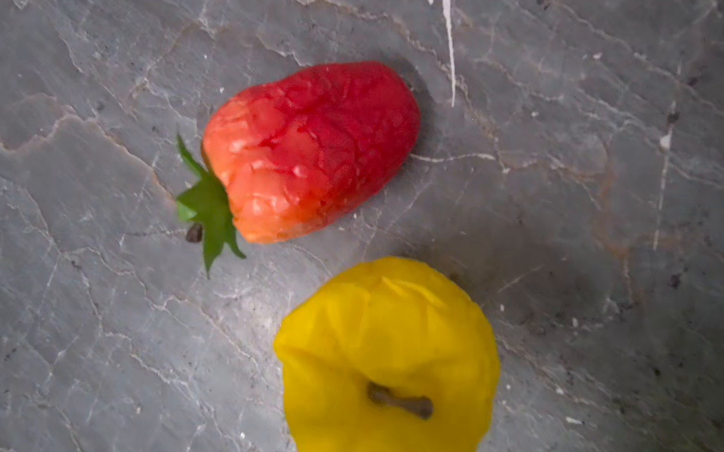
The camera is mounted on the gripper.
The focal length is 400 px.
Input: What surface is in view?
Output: It is a gray, marble-like surface with pale veins.
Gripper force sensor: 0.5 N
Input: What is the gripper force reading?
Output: The gripper force reading is 0.5 N.
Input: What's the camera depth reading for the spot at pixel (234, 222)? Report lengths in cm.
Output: roughly 13.8 centimetres
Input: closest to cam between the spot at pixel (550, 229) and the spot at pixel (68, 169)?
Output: the spot at pixel (550, 229)
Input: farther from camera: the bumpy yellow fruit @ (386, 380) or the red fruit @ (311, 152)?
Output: the red fruit
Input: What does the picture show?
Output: A wrinkled red strawberry-like fruit with green leaves lies near a yellow fruit with a brown stem on a gray, veined surface.
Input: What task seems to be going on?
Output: No clear action is visible, but the robot may be about to pick up one of the items.
